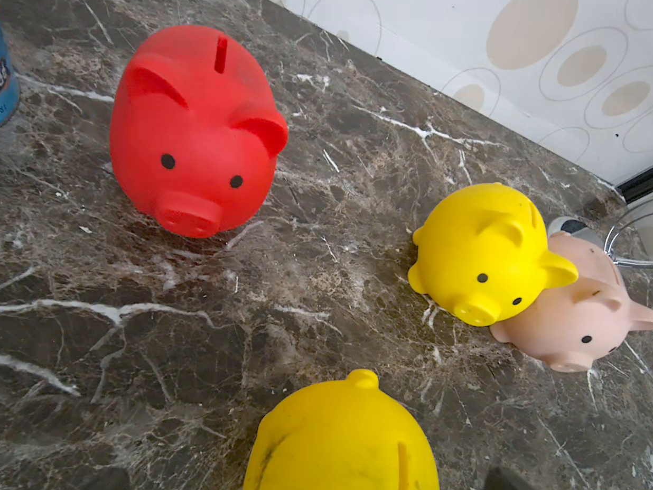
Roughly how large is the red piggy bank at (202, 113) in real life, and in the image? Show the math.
Physical span ≈ 10.8 cm
Edge pixels: (162, 225), (230, 38)
Span in the image = √((230 − 162)² + (225 − 38)²) = 199 px
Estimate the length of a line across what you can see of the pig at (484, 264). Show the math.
Physical span ≈ 10.8 cm
Edge pixels: (443, 200), (517, 314)
Span in the image = √((517 − 443)² + (314 − 200)²) = 136 px
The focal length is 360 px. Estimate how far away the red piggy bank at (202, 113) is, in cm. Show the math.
Distance from the camera = focal length × physical span / span in the image = 360 × 10.8 / 199 = 19.5 cm
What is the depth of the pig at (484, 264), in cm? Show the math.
Distance from the camera = focal length × physical span / span in the image = 360 × 10.8 / 136 = 28.6 cm
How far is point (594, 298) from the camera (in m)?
0.291
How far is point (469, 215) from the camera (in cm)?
28.5
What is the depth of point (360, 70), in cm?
43.8
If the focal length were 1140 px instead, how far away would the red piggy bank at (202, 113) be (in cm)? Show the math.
Distance from the camera = focal length × physical span / span in the image = 1140 × 10.8 / 199 = 61.9 cm
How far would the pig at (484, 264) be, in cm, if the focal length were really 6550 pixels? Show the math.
Distance from the camera = focal length × physical span / span in the image = 6550 × 10.8 / 136 = 520.1 cm
